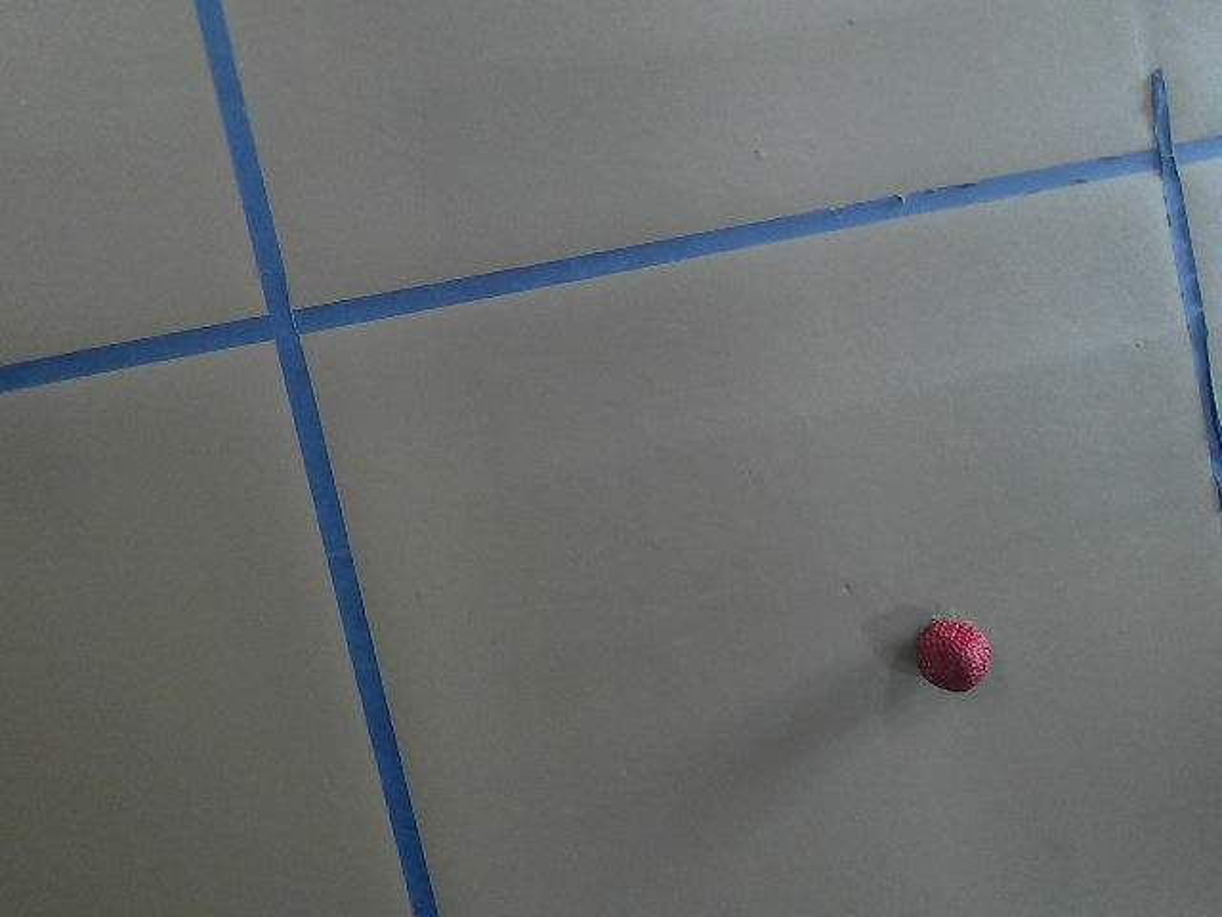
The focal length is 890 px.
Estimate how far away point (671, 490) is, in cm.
37.5
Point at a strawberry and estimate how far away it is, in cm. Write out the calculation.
Pixel: (951, 648)
Edges: (946, 687), (960, 622)
Apparent size = √((960 - 946)² + (687 - 622)²) = 66 px
True size ≈ 2.8 cm
Depth = focal length · true size / apparent size = 890 · 2.8 / 66 = 37.8 cm
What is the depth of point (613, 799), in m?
0.375
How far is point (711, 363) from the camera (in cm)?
37.6
